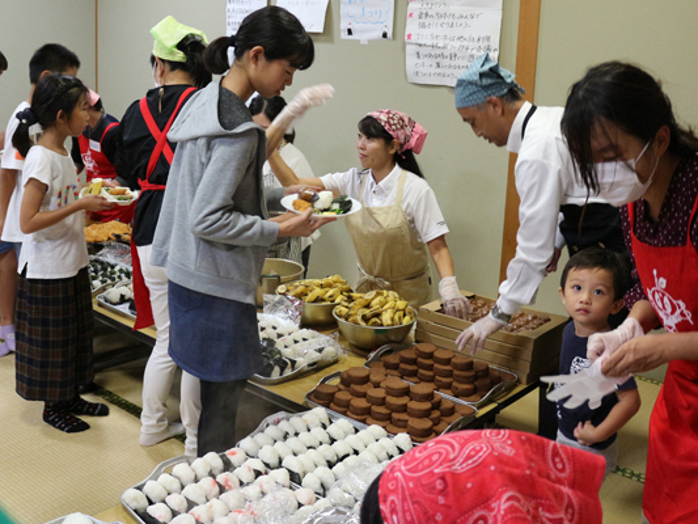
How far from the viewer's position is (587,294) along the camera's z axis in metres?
1.98

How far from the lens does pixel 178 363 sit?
2.03 meters

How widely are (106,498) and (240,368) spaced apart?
1.06m

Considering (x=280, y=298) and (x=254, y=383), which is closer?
(x=254, y=383)

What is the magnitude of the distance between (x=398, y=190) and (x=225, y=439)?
1.44m

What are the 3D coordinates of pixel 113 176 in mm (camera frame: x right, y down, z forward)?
(-1535, -559, 4289)

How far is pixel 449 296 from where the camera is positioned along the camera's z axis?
2633mm

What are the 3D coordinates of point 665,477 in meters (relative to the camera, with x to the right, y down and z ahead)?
(0.67, 0.45, 1.35)

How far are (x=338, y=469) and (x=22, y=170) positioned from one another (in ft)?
7.00

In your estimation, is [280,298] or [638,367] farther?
[280,298]

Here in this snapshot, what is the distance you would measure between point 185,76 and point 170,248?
3.18ft

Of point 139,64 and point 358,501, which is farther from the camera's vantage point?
point 139,64

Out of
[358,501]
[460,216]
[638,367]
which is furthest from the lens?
[460,216]

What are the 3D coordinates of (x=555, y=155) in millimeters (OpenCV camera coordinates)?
(659, -340, 2051)

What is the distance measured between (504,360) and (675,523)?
3.43ft

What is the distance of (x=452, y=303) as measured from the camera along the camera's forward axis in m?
2.57

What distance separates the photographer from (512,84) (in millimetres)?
2260

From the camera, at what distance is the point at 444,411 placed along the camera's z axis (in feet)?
6.74

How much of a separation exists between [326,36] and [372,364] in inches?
117

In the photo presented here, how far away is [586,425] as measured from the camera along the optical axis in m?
1.97

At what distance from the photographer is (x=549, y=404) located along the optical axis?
230 centimetres

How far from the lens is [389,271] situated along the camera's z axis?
10.3 feet

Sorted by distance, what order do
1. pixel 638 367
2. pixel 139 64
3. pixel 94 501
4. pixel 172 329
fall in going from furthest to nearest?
pixel 139 64
pixel 94 501
pixel 172 329
pixel 638 367
